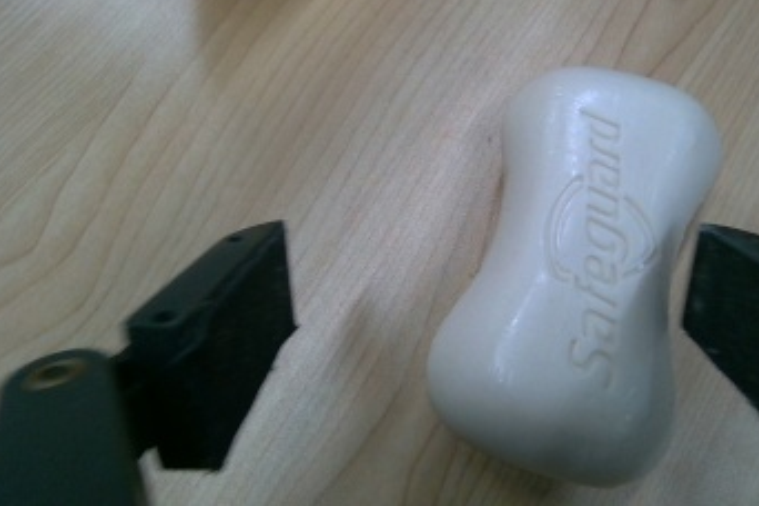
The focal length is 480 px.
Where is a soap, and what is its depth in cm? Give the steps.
Location: (580, 274)
Edge pixels: (535, 471), (608, 72)
Apparent size = √((608 - 535)² + (471 - 72)²) = 406 px
True size ≈ 8.9 cm
Depth = focal length × true size / apparent size = 480 × 8.9 / 406 = 10.5 cm
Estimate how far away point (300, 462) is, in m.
0.12
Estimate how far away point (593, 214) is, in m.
0.09
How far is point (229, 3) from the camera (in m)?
0.15
